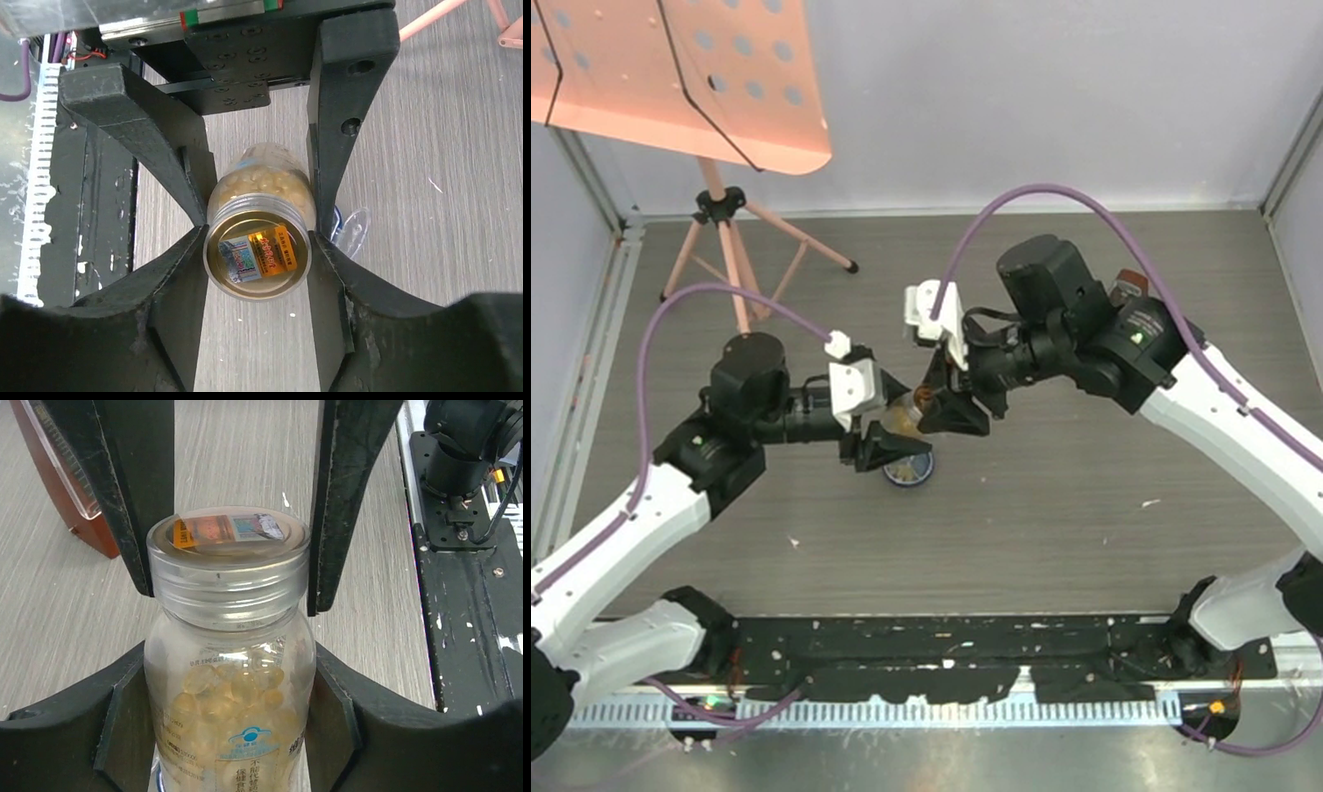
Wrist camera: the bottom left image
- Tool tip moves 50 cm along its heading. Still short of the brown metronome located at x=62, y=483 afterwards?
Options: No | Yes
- No
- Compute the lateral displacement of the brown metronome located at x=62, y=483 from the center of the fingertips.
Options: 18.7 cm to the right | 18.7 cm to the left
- 18.7 cm to the left
